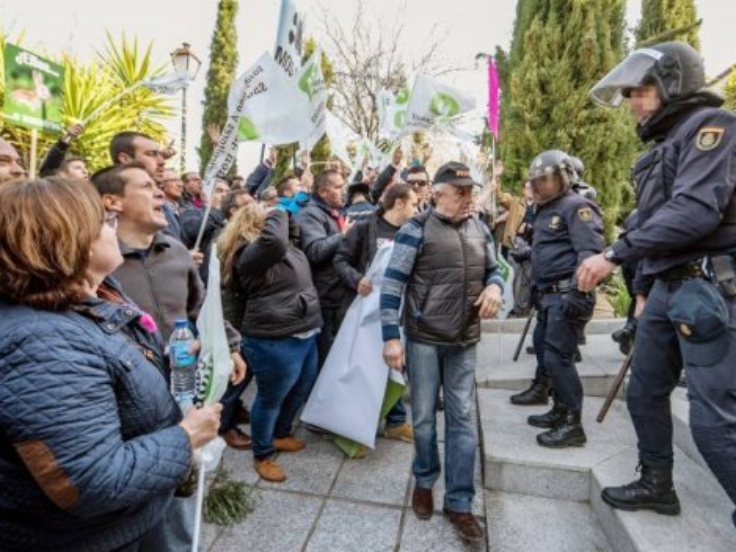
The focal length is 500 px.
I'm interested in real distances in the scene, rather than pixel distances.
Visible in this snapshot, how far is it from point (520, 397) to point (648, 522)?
75.6 inches

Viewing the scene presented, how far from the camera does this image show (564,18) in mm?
8989

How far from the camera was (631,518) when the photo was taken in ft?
7.89

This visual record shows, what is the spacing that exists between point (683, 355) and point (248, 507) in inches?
101

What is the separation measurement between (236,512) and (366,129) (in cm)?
1578

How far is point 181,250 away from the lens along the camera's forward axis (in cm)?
266

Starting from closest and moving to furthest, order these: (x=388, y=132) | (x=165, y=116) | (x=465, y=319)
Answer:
(x=465, y=319) < (x=388, y=132) < (x=165, y=116)

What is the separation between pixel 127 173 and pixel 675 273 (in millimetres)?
2534

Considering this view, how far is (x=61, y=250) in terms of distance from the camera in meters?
1.35

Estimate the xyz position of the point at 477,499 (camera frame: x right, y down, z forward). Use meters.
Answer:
(0.69, 1.40, 3.13)

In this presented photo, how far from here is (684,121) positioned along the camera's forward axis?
7.06 feet

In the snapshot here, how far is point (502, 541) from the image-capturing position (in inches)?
108

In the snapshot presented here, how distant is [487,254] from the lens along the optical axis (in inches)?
116

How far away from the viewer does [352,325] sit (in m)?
3.80

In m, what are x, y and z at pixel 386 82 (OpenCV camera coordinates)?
(0.69, -6.78, 17.66)

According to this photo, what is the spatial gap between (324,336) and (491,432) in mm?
1614

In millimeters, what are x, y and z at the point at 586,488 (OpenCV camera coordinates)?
(1336, 1300, 2993)

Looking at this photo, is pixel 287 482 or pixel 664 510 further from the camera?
pixel 287 482

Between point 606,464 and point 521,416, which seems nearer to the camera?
point 606,464

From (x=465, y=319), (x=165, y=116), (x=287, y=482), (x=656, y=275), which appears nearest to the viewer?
(x=656, y=275)

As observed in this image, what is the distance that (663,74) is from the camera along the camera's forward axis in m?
2.23

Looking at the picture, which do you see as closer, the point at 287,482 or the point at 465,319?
the point at 465,319

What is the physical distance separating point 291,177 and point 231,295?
2.60 m
